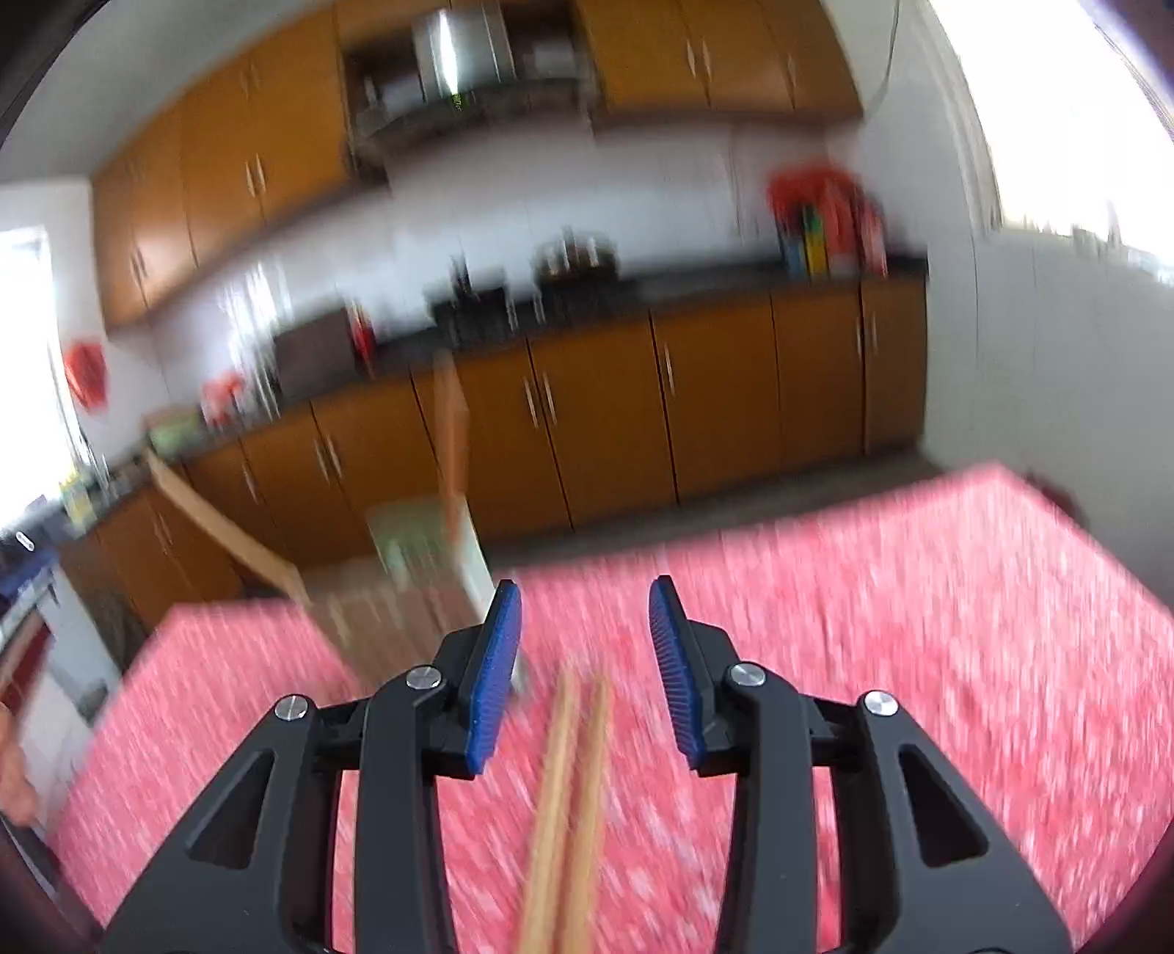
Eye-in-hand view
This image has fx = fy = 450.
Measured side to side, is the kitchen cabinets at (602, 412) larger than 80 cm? No
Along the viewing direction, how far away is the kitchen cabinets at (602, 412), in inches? 57.2
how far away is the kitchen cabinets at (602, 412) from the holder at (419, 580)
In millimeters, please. 1232
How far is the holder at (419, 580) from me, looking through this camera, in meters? 0.261
